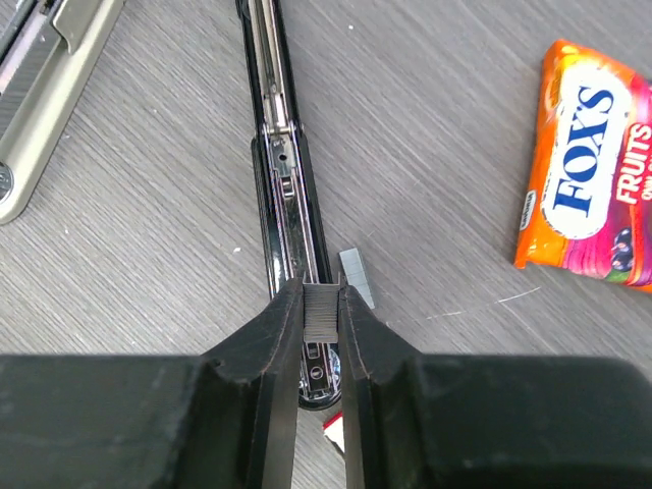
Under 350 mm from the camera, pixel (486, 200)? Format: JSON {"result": true}
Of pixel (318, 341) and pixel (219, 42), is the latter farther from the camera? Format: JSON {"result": true}
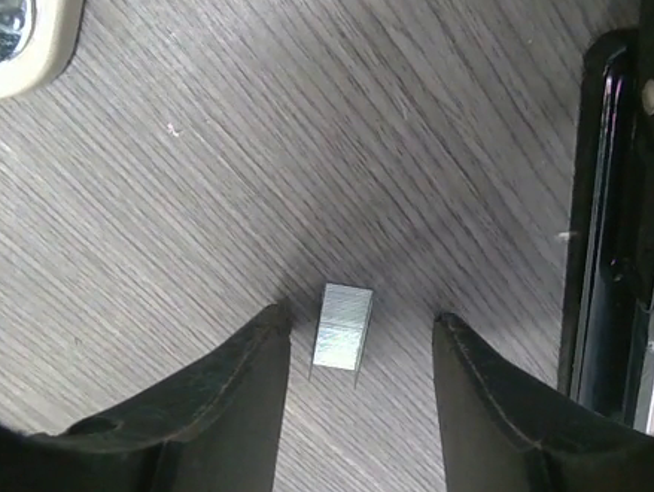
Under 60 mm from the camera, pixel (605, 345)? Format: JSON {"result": false}
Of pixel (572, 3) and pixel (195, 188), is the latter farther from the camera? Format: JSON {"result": true}
